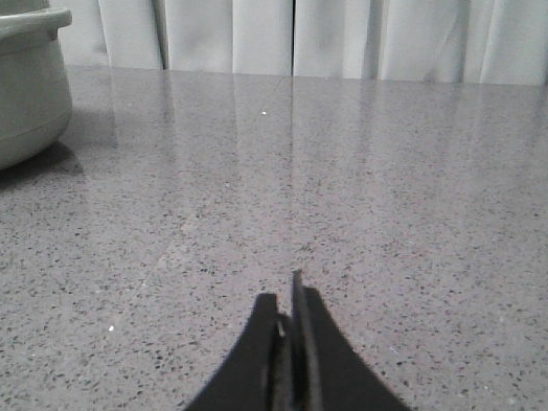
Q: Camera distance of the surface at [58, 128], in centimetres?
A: 43.2 centimetres.
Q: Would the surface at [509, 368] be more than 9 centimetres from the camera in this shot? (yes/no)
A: yes
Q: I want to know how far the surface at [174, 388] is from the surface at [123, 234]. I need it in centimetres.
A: Just about 13.9 centimetres.
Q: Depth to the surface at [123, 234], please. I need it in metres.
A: Approximately 0.332 metres.
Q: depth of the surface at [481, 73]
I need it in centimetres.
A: I'd say 72.0 centimetres.
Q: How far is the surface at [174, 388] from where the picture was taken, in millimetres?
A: Roughly 217 millimetres from the viewpoint.
